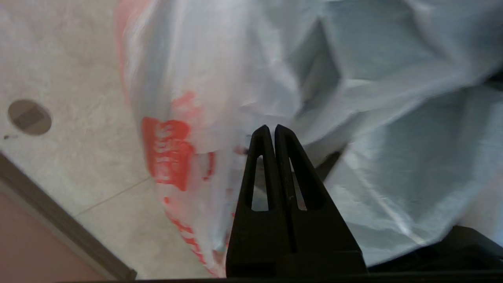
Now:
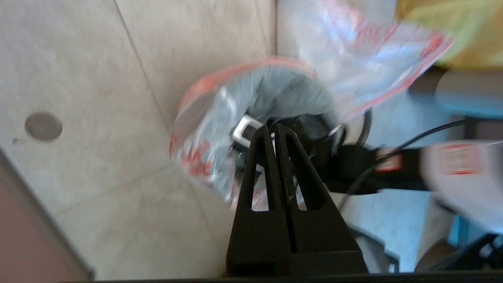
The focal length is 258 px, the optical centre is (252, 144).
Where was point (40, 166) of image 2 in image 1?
[43, 164]
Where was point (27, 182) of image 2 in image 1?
[37, 182]
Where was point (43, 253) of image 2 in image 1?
[56, 267]
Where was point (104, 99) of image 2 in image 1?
[88, 72]
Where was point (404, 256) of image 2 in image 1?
out of view
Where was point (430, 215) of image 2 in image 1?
out of view
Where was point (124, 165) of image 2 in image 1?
[136, 157]
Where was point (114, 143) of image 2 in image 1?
[116, 130]
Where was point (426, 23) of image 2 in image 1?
out of view
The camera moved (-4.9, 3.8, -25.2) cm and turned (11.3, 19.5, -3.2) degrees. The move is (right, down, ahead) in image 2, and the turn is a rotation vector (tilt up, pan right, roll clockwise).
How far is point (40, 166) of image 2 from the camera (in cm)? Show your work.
Match in image 1: (43, 164)
Lens distortion: small
With the camera's turn undone = (43, 164) rotated by (-11.3, -19.5, 3.2) degrees = (-189, 219)
Shift in x = -189 − 40 = -229 px
Pixels from centre = -189 − 252 = -441 px
Depth = (focal length × move right − pixels from centre × move ahead) / shift = (258 × (-4.9) − (-441) × (-25.2)) / (-229) = (-1264.2 − 11113.2) / (-229) = -12377.4 / (-229) = 54.0 cm
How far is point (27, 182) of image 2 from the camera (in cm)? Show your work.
Match in image 1: (37, 182)
Lens distortion: small
With the camera's turn undone = (37, 182) rotated by (-11.3, -19.5, 3.2) degrees = (-214, 249)
Shift in x = -214 − 27 = -241 px
Pixels from centre = -214 − 252 = -466 px
Depth = (focal length × move right − pixels from centre × move ahead) / shift = (258 × (-4.9) − (-466) × (-25.2)) / (-241) = (-1264.2 − 11743.2) / (-241) = -13007.4 / (-241) = 54.0 cm
